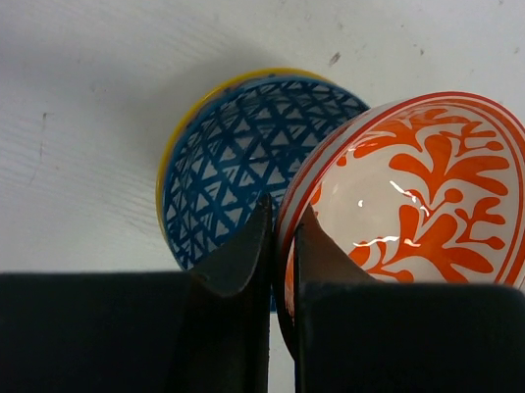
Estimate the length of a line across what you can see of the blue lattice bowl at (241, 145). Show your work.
Physical size: about 9.8 cm
Edge pixels: (167, 239), (310, 74)
Size in the image = sqrt((310 - 167)^2 + (239 - 74)^2) = 218 px
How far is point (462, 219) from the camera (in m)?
0.171
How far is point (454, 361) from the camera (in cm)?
2.9
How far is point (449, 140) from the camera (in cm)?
15.8
